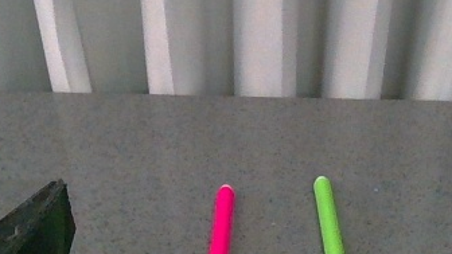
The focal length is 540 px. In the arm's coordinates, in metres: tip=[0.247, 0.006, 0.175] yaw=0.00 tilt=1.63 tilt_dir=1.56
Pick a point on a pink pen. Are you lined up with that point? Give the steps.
Pink pen: at (217, 249)
Spot straight below the gripper: below the image
Offset right in the image ≈ -0.031 m
Offset up in the image ≈ 0.240 m
Image right, in the arm's axes = (cos(yaw), sin(yaw)) = (cos(0.00), sin(0.00)) = (1.000, 0.000)
Image up, in the arm's axes = (-sin(yaw), cos(yaw)) = (0.000, 1.000)
Move = offset right × image right + offset up × image up = -0.031 × (1.000, 0.000) + 0.240 × (0.000, 1.000) = (-0.031, 0.240) m
Target = tip + move = (0.247, 0.006) + (-0.031, 0.240) = (0.216, 0.246) m
Length of the move = √((-0.031)² + 0.240²) = 0.242 m
Lined up (within 0.02 m)? 0.242 ≥ 0.02, so no
